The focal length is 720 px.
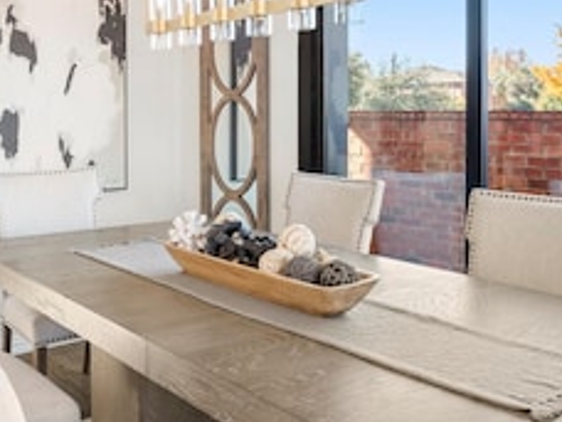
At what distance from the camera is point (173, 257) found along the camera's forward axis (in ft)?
7.48

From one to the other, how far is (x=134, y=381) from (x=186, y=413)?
217 millimetres

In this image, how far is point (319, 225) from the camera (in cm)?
290

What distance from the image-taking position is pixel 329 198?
2.87 metres

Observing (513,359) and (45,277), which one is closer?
(513,359)

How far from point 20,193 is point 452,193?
76.3 inches

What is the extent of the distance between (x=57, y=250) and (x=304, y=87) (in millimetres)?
1656

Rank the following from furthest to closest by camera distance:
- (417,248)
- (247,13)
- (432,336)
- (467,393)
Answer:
(417,248) → (247,13) → (432,336) → (467,393)

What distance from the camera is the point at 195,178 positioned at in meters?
4.55

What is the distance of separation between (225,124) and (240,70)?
37 cm

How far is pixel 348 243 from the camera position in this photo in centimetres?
279

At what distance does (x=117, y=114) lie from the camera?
14.1 ft

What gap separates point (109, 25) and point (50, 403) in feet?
9.07

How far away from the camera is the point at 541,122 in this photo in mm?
3050

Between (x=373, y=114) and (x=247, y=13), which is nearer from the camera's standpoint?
(x=247, y=13)

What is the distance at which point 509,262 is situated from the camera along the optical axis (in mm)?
2274

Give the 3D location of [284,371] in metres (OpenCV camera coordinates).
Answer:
(0.00, 0.30, 1.42)

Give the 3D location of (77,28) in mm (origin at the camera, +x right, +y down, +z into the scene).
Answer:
(-1181, -1062, 4046)

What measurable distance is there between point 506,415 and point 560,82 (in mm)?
2105

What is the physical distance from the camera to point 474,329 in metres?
1.68

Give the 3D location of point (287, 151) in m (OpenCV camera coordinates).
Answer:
(0.03, -0.33, 3.88)

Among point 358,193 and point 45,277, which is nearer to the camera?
point 45,277

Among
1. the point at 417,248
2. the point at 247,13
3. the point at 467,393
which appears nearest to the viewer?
the point at 467,393
